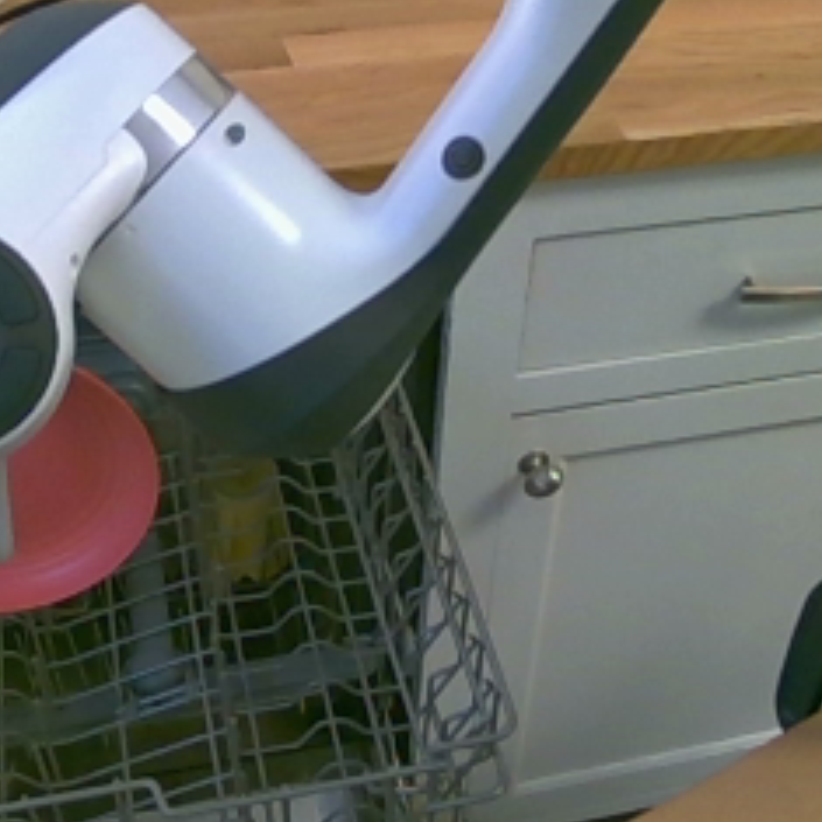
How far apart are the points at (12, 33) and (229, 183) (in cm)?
8.7
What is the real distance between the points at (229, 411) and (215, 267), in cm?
5.2
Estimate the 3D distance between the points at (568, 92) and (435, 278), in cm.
7.4
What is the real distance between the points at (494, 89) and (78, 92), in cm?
13.3
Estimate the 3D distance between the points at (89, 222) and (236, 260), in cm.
5.3
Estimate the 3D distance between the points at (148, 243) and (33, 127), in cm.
5.2
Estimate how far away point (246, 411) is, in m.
0.47
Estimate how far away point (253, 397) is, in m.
0.46
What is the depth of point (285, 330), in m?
0.46
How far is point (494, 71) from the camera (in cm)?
43.9
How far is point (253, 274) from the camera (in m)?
0.45
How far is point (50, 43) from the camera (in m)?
0.44
